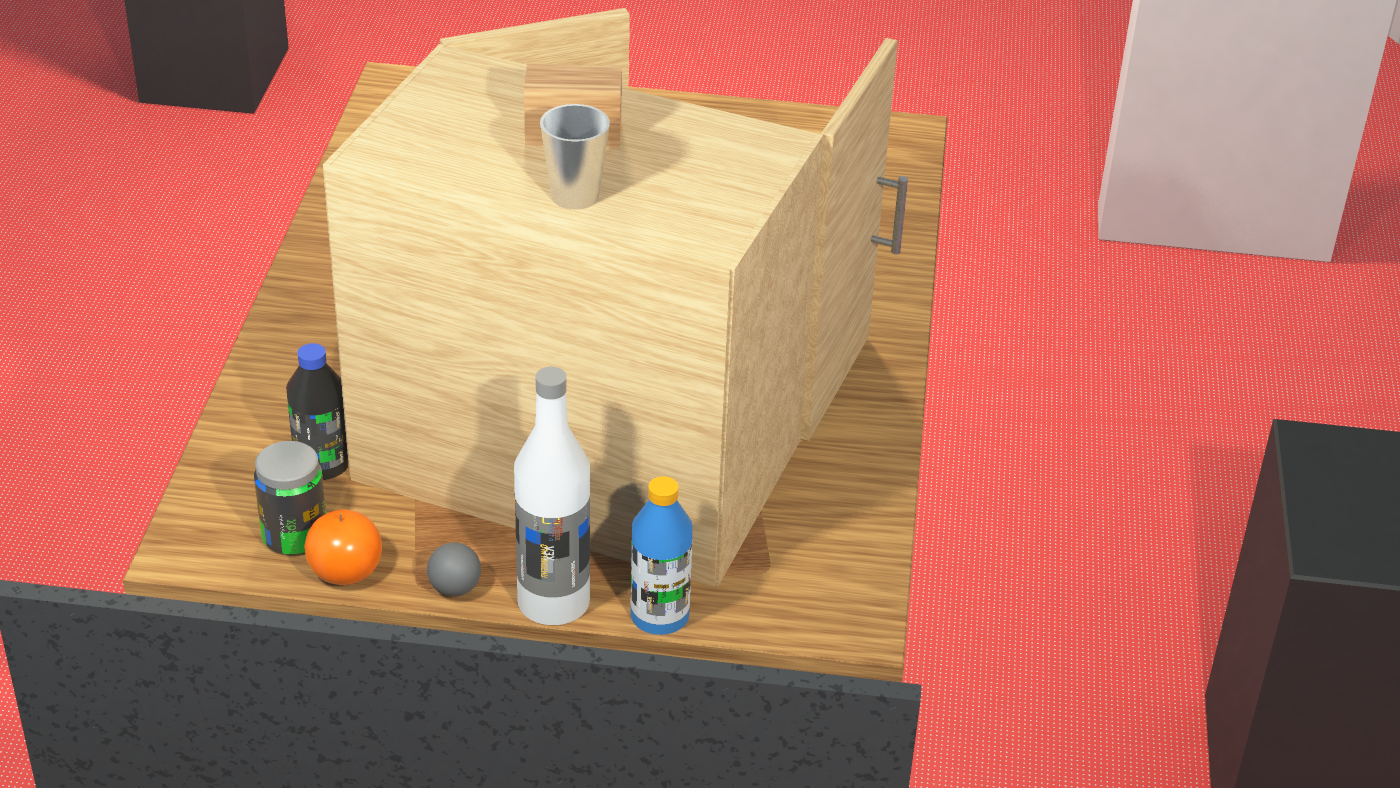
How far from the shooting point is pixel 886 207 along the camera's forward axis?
2.99 m

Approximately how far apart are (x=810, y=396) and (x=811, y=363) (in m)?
0.05

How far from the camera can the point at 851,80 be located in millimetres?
4810

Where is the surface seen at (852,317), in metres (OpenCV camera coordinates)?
(0.178, -0.089, 2.655)

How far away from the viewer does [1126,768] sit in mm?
3331

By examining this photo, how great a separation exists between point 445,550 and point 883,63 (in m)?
0.70

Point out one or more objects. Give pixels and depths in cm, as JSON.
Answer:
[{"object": "block", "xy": [572, 90], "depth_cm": 227.8}, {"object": "ball", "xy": [454, 569], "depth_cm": 236.1}]

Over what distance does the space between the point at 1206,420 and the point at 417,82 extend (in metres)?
1.99

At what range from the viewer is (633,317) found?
2240 mm

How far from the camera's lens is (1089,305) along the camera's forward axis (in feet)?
13.83

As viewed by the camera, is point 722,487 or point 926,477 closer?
point 722,487

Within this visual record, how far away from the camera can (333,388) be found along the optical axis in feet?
8.12

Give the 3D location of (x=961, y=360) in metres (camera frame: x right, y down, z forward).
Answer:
(0.467, -0.060, 4.073)

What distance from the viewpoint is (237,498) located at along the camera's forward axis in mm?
2508

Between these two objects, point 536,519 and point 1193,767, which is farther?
point 1193,767

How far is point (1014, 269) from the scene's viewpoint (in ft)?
14.09

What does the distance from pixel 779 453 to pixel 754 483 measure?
8.6cm

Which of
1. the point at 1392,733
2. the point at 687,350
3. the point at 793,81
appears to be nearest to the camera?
the point at 687,350
